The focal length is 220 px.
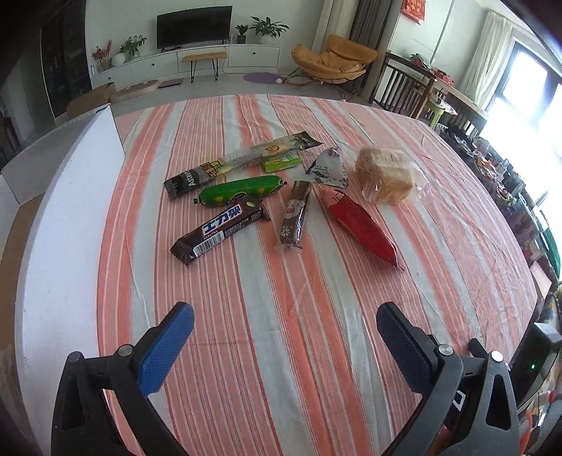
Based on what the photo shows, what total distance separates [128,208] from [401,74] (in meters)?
2.413

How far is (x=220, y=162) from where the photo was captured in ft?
0.826

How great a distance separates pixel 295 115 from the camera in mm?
388

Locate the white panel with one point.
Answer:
[70,196]

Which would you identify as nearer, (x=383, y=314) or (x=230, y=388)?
(x=383, y=314)

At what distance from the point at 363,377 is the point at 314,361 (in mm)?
51

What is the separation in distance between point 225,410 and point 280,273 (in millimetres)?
136

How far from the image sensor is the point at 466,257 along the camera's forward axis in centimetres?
25.8

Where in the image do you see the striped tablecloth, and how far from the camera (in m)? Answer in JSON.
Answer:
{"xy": [266, 350], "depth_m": 0.163}

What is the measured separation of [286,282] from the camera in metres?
0.199

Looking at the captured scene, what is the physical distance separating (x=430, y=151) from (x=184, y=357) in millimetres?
647

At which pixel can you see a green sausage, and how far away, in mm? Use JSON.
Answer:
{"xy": [241, 190], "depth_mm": 228}

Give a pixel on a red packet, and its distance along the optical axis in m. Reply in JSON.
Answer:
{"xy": [361, 226], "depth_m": 0.223}

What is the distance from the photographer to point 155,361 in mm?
64

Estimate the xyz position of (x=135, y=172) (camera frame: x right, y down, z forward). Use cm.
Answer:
(-21.3, -9.8, 24.7)

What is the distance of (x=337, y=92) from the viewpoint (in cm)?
192.5

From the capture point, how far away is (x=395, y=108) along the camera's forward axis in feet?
5.546

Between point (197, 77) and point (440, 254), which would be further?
point (197, 77)

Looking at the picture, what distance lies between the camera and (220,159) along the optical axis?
10.07 inches

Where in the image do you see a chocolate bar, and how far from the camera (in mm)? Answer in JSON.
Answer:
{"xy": [220, 230], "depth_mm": 197}

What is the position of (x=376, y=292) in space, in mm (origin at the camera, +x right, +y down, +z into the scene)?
(96, 54, 207)

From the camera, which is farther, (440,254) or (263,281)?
(440,254)
